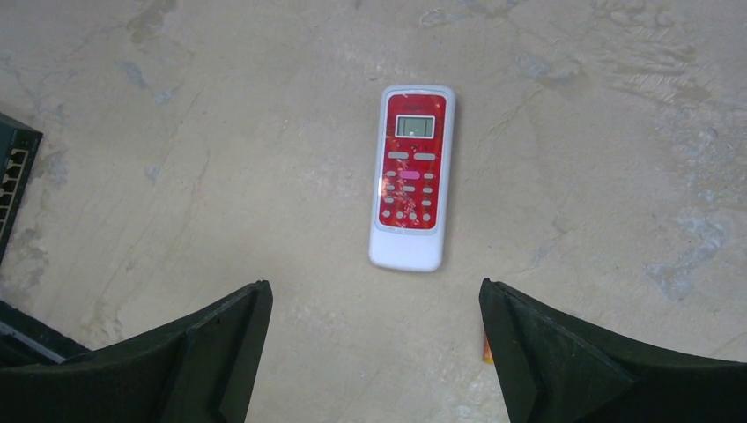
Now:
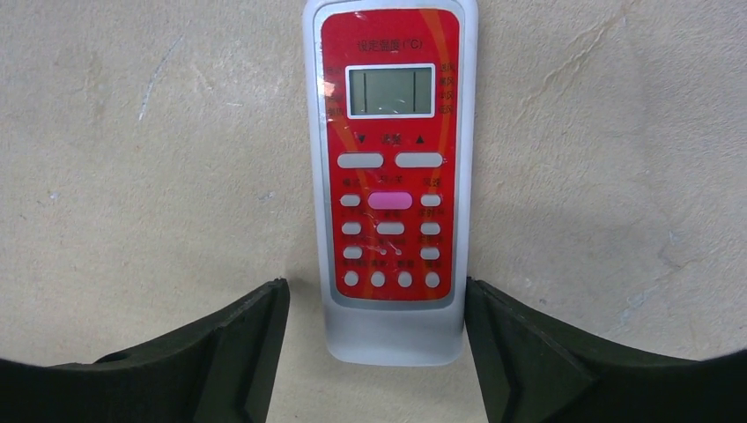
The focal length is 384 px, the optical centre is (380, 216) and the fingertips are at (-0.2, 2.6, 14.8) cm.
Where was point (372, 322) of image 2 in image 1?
[394, 240]
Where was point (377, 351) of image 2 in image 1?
[396, 258]
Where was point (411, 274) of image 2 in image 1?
[416, 214]
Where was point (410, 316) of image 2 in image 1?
[414, 238]
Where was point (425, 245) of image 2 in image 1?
[424, 198]
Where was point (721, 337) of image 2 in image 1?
[594, 279]
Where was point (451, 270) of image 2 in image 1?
[436, 213]
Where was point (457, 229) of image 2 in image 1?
[440, 191]
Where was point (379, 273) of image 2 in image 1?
[400, 212]
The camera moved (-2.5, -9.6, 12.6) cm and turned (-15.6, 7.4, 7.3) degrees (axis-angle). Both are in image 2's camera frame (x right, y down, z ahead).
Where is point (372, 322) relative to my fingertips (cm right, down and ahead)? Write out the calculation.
Same point in image 1: (394, 240)
Lens distortion: small
With the camera's turn undone = (394, 240) rotated by (15.6, -7.4, -7.3) degrees = (340, 135)
Parallax in y = 135 − 322 = -187 px
Pixels from centre = 135 − 216 = -81 px
Depth = (focal length × move down − pixels from centre × move ahead) / parallax = (384 × (-9.6) − (-81) × 12.6) / (-187) = (-3686.4 − (-1020.6)) / (-187) = -2665.8 / (-187) = 14.3 cm
Right of the camera = (x − centre x) × depth / focal length = (372 − 380) × 14.3 / 384 = -0.3 cm
Down from the camera = (y − centre y) × depth / focal length = (322 − 216) × 14.3 / 384 = 3.9 cm
From the fingertips = (right, down, depth) − fingertips = (-0.3, 3.9, 14.3) − (-0.2, 2.6, 14.8) = (-0.1, 1.3, -0.5) cm
Between the fingers? yes
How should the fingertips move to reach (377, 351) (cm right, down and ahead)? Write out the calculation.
Same point in image 1: (396, 258)
Lens distortion: small
With the camera's turn undone = (396, 258) rotated by (15.6, -7.4, -7.3) degrees = (345, 154)
Parallax in y = 154 − 351 = -197 px
Pixels from centre = 154 − 216 = -62 px
Depth = (focal length × move down − pixels from centre × move ahead) / parallax = (384 × (-9.6) − (-62) × 12.6) / (-197) = (-3686.4 − (-781.2)) / (-197) = -2905.2 / (-197) = 14.7 cm
Right of the camera = (x − centre x) × depth / focal length = (377 − 380) × 14.7 / 384 = -0.1 cm
Down from the camera = (y − centre y) × depth / focal length = (351 − 216) × 14.7 / 384 = 5.2 cm
From the fingertips = (right, down, depth) − fingertips = (-0.1, 5.2, 14.7) − (-0.2, 2.6, 14.8) = (0.1, 2.6, -0.1) cm
Between the fingers? maybe
